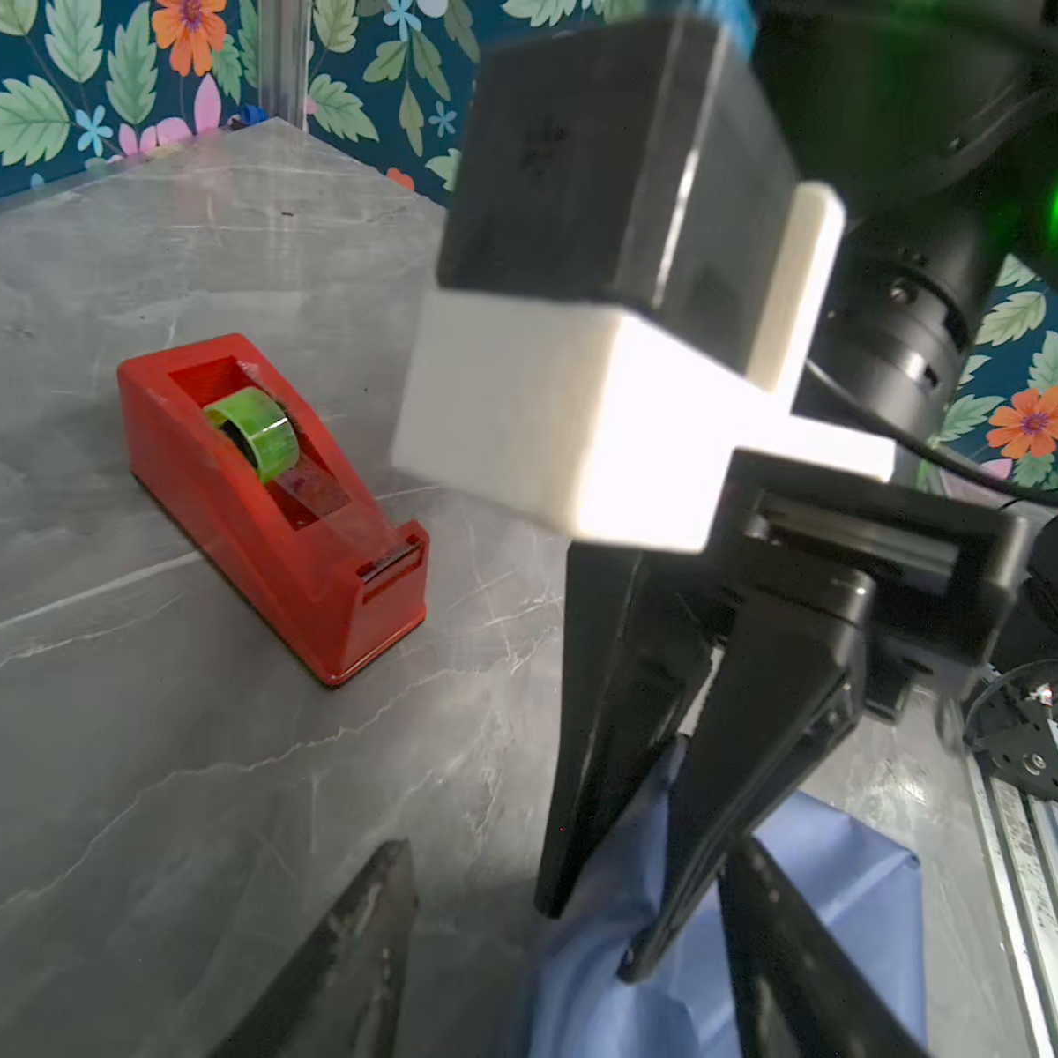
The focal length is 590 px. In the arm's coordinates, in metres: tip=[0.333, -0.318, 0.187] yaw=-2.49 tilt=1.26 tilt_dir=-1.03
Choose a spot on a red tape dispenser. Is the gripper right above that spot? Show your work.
Red tape dispenser: at (234, 453)
Spot straight below the gripper: (413, 1033)
Gap right in the picture ≈ -0.116 m
Gap up in the picture ≈ 0.171 m
Picture right, in the arm's axes = (cos(yaw), sin(yaw)) = (cos(-2.49), sin(-2.49)) = (-0.795, -0.606)
Picture up, in the arm's axes = (-sin(yaw), cos(yaw)) = (0.606, -0.795)
Move = gap right * picture right + gap up * picture up = -0.116 * (-0.795, -0.606) + 0.171 * (0.606, -0.795) = (0.196, -0.066) m
Target = tip + move = (0.333, -0.318) + (0.196, -0.066) = (0.529, -0.384) m
Length of the move = sqrt(0.196^2 + (-0.066)^2) = 0.207 m
Lined up (within 0.02 m)? 0.207 >= 0.02, so no
